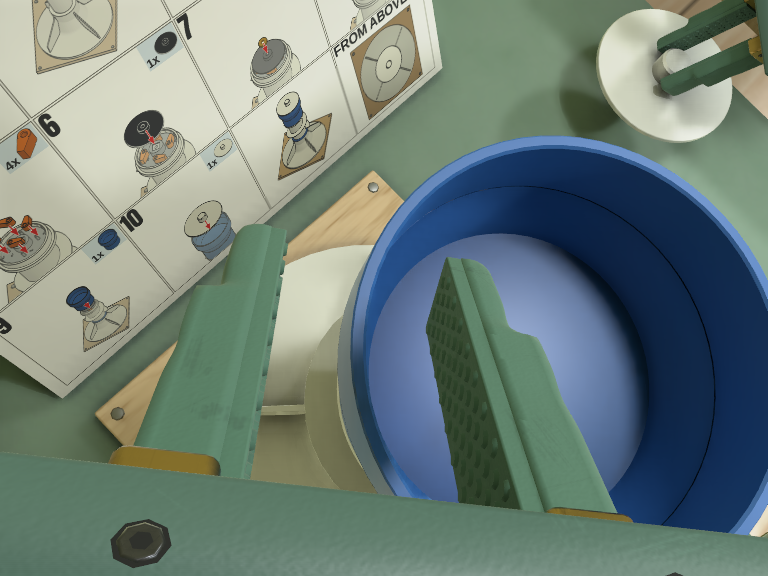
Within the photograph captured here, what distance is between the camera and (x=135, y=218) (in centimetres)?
45.1

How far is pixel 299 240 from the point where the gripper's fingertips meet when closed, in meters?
0.39

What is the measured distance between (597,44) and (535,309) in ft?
1.65

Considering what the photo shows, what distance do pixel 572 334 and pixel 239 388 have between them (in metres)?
0.17

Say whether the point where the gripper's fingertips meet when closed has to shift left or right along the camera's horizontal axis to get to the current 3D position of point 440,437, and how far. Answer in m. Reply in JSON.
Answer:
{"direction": "right", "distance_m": 0.024}

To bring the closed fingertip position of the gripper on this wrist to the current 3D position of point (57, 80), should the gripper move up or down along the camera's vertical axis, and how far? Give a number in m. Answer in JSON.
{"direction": "up", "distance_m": 0.113}

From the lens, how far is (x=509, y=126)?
24.05 inches

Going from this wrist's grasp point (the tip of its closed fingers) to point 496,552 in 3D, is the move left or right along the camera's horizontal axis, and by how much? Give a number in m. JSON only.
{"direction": "right", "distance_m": 0.016}

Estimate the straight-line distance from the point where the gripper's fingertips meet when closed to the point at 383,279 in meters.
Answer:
0.06

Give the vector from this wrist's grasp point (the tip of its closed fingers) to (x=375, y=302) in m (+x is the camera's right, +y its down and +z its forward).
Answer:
(0.003, 0.007, 0.065)

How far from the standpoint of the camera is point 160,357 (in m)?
0.50

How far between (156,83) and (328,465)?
0.26 m

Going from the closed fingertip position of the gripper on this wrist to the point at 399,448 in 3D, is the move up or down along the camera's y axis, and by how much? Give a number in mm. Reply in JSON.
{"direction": "down", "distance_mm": 54}

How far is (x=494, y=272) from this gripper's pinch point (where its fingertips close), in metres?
0.10

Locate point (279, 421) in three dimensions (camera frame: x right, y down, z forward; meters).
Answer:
(-0.074, 0.095, 0.471)

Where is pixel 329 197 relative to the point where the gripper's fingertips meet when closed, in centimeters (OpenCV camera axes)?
(-4.1, -7.5, 41.1)

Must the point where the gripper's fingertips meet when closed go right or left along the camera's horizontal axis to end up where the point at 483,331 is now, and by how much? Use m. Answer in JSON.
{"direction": "right", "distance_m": 0.024}

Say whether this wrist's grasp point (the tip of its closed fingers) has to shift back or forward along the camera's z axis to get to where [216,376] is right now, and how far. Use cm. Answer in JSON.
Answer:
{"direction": "back", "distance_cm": 5.7}

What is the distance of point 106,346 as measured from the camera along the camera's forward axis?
49.0cm

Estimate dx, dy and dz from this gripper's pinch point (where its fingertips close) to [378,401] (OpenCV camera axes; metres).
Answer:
(0.004, 0.039, 0.067)
